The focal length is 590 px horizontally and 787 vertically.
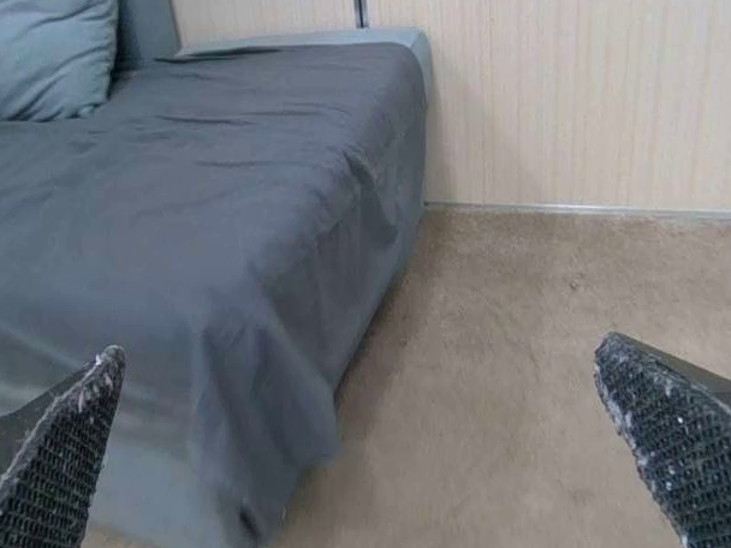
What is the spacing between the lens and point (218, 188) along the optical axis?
27.15 inches

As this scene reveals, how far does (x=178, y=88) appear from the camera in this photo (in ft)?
3.355

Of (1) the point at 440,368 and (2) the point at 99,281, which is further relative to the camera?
(1) the point at 440,368

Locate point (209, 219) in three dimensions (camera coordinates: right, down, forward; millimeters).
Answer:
(-169, -44, 630)

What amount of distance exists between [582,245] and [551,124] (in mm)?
178

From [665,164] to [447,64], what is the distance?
0.403 meters

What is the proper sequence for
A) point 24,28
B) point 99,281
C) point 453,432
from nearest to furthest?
point 99,281 → point 453,432 → point 24,28

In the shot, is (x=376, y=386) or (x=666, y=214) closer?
(x=376, y=386)

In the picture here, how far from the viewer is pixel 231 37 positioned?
1235 millimetres

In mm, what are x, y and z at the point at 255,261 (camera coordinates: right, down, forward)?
(-108, -8, 571)

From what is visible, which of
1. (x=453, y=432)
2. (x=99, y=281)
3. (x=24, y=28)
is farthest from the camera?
(x=24, y=28)

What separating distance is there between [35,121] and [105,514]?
555mm

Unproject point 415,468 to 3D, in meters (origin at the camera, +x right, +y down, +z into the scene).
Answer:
(0.062, 0.188, 0.759)

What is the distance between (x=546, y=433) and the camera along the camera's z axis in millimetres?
779

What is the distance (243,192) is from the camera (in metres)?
0.677

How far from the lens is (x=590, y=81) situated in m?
1.071

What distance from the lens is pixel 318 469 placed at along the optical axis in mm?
768

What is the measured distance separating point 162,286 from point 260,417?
129 mm

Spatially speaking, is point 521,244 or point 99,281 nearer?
point 99,281

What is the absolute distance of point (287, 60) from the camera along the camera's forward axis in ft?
3.433

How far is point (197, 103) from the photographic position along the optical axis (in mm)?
942

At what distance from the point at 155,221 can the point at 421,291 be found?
1.695 ft

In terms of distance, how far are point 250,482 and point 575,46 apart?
82.0cm
